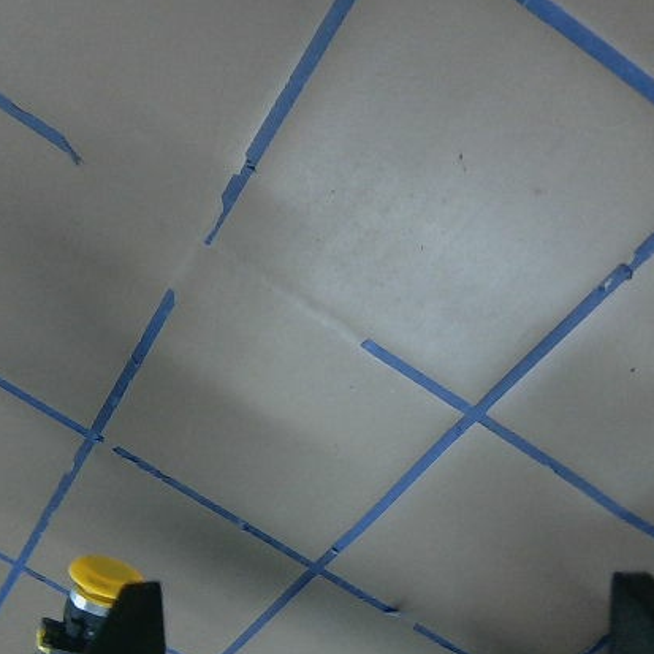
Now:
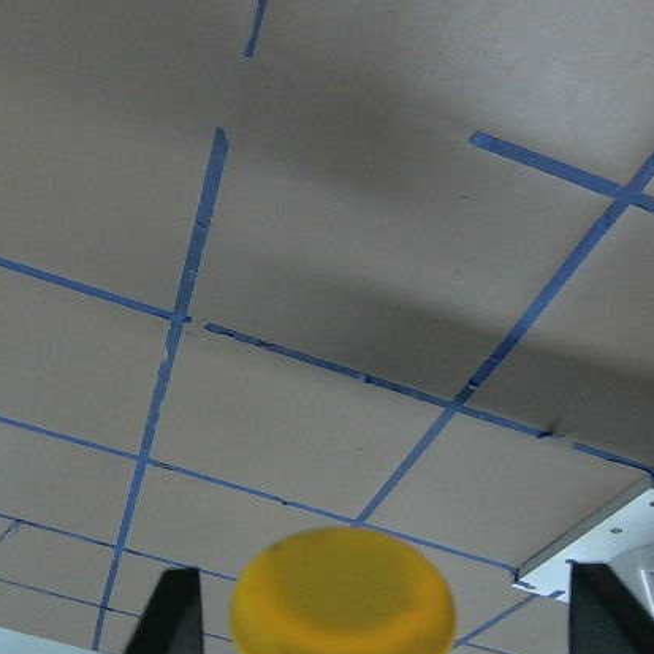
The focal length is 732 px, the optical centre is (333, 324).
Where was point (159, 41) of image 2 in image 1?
[140, 217]
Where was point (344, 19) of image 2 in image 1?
[283, 237]
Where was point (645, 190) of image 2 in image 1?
[487, 413]
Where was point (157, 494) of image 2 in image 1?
[21, 606]
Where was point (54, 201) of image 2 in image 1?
[16, 314]
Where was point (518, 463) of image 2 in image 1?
[363, 635]
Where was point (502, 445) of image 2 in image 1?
[352, 614]
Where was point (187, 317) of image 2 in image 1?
[100, 437]
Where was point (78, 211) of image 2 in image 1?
[34, 326]
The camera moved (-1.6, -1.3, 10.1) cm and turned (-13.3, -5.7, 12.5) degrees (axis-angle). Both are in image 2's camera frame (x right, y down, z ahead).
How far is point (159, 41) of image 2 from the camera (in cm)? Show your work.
Same point in image 1: (140, 217)
Lens distortion: small
Corrected for the turn = (140, 217) rotated by (13.3, 5.7, -12.5) degrees = (169, 79)
Shift in y = 79 - 41 = 38 px
Pixels from centre = 79 - 324 = -245 px
Depth = (focal length × move down - pixels from centre × move ahead) / shift = (732 × (-1.3) - (-245) × 10.1) / 38 = (-951.6 - (-2474.5)) / 38 = 1522.9 / 38 = 40.1 cm
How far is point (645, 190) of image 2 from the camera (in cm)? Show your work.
Same point in image 1: (487, 413)
Lens distortion: small
Corrected for the turn = (487, 413) rotated by (13.3, 5.7, -12.5) degrees = (563, 199)
Shift in x = 563 - 645 = -82 px
Pixels from centre = 563 - 333 = 230 px
Depth = (focal length × move right - pixels from centre × move ahead) / shift = (732 × (-1.6) - 230 × 10.1) / (-82) = (-1171.2 - 2323) / (-82) = -3494.2 / (-82) = 42.6 cm
